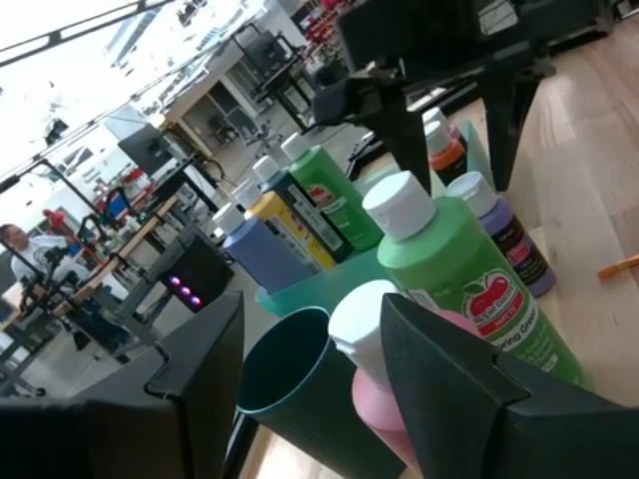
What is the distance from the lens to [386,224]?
199mm

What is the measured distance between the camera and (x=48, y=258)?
2.840 meters

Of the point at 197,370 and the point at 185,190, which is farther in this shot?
the point at 185,190

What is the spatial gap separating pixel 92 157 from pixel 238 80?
73.26 inches

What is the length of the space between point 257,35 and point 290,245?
4742 mm

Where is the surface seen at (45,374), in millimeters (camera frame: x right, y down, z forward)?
(-2192, 1084, 3235)

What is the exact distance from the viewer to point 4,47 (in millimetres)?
2546

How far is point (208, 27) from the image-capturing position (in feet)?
15.205

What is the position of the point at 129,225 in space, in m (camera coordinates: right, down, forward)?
(-1.425, -0.104, 3.116)

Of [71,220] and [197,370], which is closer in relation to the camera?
[197,370]

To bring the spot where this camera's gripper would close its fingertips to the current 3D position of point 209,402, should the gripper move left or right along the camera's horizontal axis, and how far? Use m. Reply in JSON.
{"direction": "left", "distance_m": 0.017}

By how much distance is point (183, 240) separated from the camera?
3374 millimetres

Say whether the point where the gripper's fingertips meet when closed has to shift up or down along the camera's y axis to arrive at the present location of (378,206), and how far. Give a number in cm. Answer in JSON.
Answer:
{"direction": "up", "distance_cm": 3.5}

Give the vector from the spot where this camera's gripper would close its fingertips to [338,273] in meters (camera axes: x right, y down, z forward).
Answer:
(0.017, 0.012, 0.303)

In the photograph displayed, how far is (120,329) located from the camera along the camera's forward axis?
10.765 ft

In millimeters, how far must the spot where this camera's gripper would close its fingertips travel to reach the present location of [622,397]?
208

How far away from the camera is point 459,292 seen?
19.9 centimetres

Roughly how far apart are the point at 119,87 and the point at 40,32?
156.7cm

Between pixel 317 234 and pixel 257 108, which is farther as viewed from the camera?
pixel 257 108

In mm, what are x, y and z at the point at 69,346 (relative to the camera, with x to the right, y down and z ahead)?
(-2075, 891, 3384)

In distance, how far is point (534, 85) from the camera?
29.2 centimetres

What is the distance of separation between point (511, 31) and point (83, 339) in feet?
12.921

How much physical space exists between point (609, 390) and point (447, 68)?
0.681 feet

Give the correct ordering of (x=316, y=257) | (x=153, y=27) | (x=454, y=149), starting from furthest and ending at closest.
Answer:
(x=153, y=27) → (x=316, y=257) → (x=454, y=149)

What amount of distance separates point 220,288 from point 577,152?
3.252 m

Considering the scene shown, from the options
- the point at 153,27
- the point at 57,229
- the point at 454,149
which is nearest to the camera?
the point at 454,149

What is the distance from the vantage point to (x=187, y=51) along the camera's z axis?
4.588 meters
